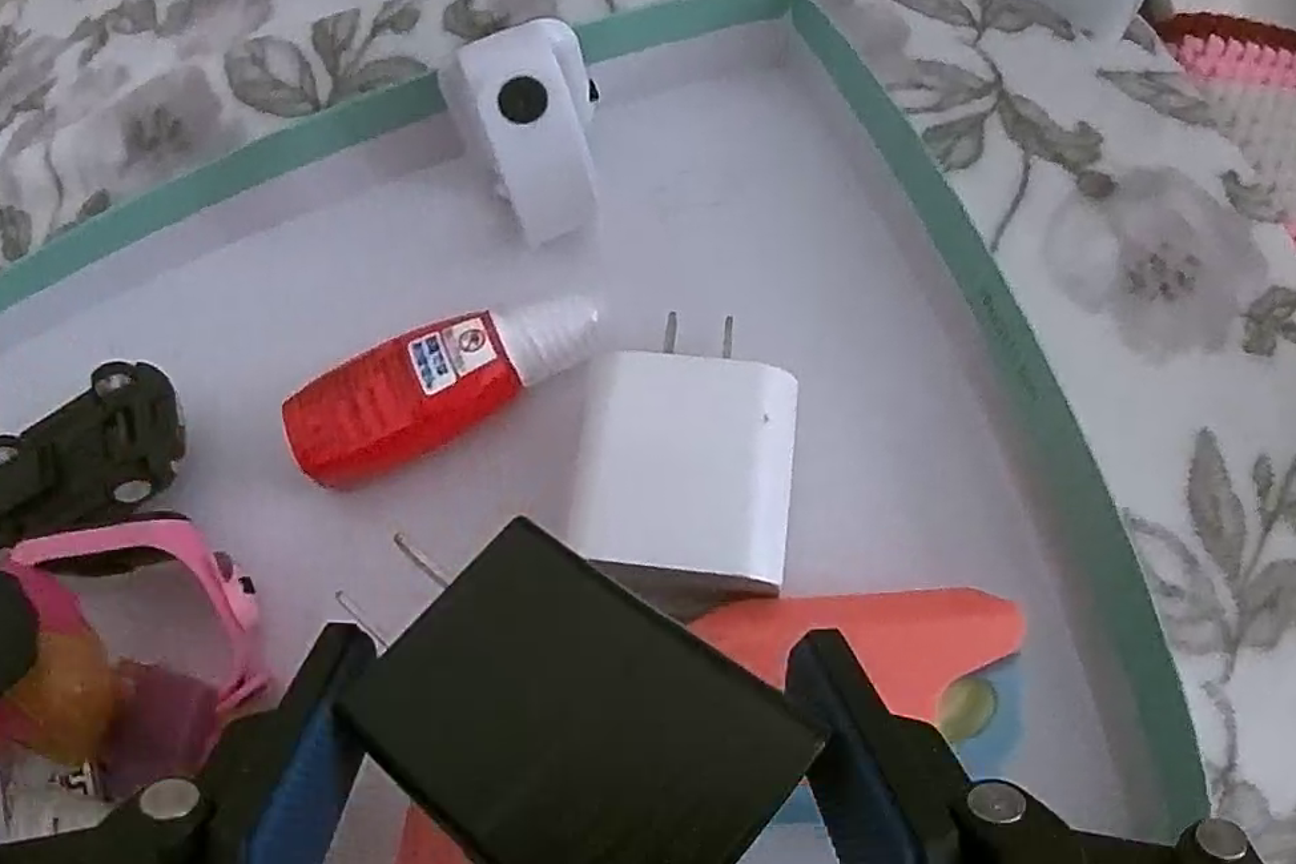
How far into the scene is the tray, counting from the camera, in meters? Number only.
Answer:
0.196
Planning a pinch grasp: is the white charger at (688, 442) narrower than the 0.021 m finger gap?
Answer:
No
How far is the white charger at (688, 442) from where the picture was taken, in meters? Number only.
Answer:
0.147
